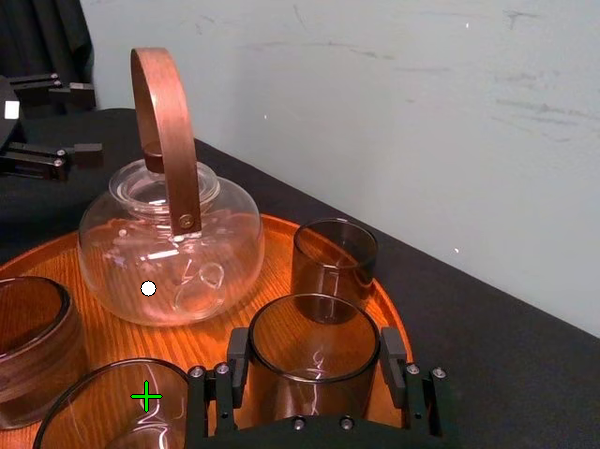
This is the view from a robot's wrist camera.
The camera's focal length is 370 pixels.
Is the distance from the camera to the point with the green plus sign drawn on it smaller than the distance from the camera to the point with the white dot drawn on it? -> Yep
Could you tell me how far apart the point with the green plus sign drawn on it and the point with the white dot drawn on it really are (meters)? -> 0.073m
